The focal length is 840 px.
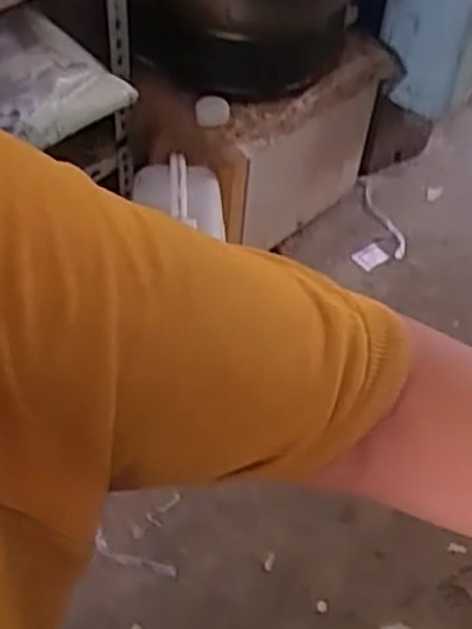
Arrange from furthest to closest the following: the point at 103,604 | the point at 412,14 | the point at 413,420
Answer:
the point at 412,14
the point at 103,604
the point at 413,420

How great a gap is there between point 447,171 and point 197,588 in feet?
2.923

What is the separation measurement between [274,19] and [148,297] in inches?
34.69

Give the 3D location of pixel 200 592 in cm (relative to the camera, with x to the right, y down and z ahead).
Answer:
(-4.3, 34.0, 99.9)

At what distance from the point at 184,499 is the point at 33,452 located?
84.6 centimetres

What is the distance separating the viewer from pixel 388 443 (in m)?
0.333

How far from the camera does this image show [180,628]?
0.972 meters

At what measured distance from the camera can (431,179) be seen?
152.5 cm

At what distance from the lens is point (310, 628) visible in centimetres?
98.2

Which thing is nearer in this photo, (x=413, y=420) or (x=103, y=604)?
(x=413, y=420)

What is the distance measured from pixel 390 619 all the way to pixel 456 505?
2.364 ft

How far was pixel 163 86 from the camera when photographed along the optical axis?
1.145 meters

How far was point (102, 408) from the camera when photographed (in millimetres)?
248

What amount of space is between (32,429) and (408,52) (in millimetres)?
1150

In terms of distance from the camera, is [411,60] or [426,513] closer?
[426,513]

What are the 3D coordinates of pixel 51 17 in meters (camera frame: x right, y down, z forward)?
(-0.212, -0.340, 0.987)

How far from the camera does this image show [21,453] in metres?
0.238

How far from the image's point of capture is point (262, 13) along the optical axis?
104.2 cm

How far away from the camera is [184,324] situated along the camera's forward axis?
257 millimetres

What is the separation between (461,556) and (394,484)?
29.93 inches

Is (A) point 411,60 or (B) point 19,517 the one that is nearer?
(B) point 19,517

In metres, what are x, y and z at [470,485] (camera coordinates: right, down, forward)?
(0.094, 0.069, 0.332)

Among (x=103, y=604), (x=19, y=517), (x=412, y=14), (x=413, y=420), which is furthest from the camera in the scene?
(x=412, y=14)
